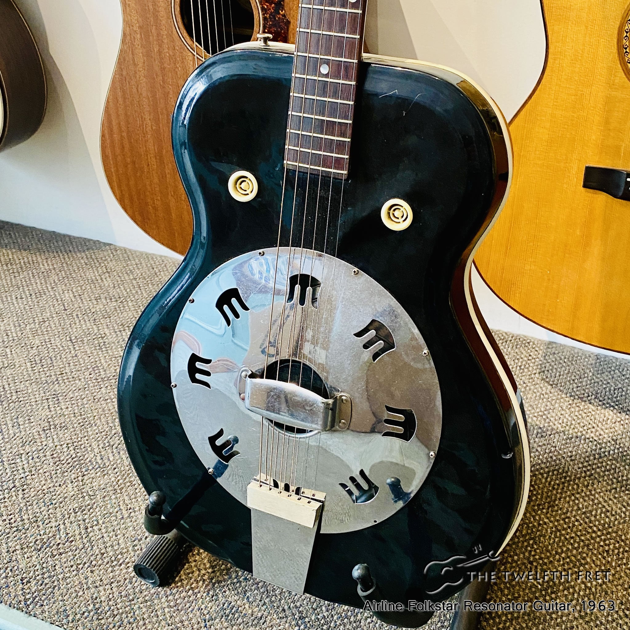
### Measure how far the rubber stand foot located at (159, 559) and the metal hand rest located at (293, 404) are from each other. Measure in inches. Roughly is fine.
approx. 11 in

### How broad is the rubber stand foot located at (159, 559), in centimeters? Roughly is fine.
approx. 4 cm

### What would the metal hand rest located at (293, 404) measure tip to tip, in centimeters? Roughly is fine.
approx. 11 cm

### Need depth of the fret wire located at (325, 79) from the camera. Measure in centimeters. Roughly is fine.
approx. 81 cm

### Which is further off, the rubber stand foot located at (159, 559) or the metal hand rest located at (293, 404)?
the rubber stand foot

